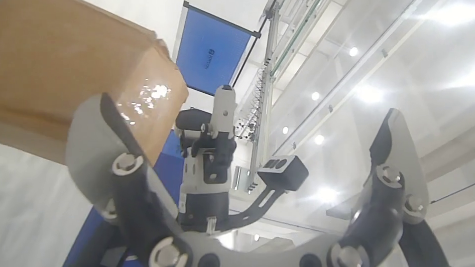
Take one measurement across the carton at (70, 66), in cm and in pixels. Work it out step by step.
Physical size ≈ 9.0 cm
Edge pixels: (33, 154), (97, 7)
Size in pixels = sqrt((97 - 33)^2 + (154 - 7)^2) = 160 px
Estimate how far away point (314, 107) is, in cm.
597.0
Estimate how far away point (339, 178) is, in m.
6.18
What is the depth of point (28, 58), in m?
0.11
